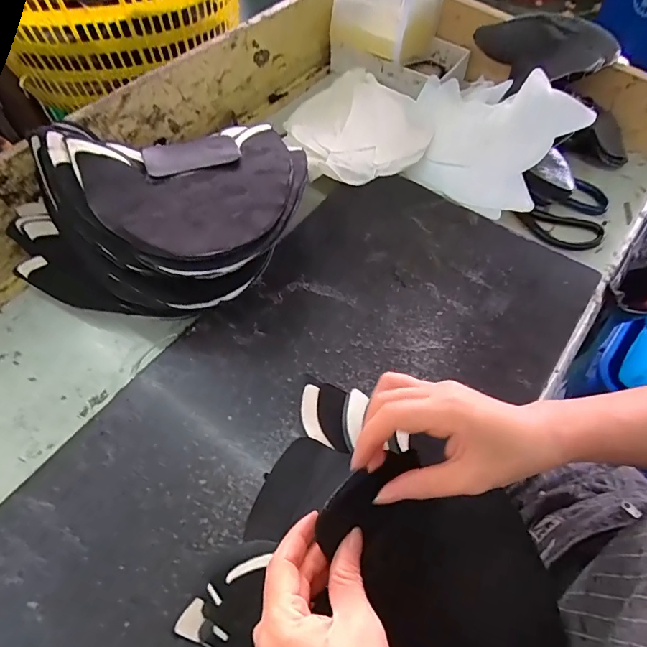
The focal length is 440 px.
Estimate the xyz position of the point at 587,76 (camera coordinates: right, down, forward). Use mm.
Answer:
(314, -293, 514)

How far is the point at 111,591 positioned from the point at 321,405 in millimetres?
197

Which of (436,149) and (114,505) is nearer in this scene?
(114,505)

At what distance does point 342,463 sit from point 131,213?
0.277m

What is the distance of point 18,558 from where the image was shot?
1.039 feet

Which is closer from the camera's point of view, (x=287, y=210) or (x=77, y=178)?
(x=287, y=210)

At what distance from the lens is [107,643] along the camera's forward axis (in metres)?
0.289

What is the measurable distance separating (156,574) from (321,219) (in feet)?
1.175

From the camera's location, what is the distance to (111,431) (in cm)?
36.4

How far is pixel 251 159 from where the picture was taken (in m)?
0.439

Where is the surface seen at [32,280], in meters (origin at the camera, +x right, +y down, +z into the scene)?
(-0.294, -0.043, 0.459)

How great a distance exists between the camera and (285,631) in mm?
205

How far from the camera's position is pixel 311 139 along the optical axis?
1.789ft

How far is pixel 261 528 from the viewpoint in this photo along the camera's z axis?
1.060 feet

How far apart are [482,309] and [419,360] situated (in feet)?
0.292

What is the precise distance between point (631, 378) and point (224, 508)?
2.293 feet

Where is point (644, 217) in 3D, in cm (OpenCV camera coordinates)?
(40.1, -13.2, 53.1)

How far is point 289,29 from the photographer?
0.665 meters

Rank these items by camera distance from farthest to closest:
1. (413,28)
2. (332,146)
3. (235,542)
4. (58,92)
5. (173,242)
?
(58,92)
(413,28)
(332,146)
(173,242)
(235,542)

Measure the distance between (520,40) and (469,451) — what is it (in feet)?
1.978

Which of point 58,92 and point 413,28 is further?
point 58,92

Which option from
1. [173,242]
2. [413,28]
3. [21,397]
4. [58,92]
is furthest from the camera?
[58,92]

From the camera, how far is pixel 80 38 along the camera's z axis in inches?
36.75
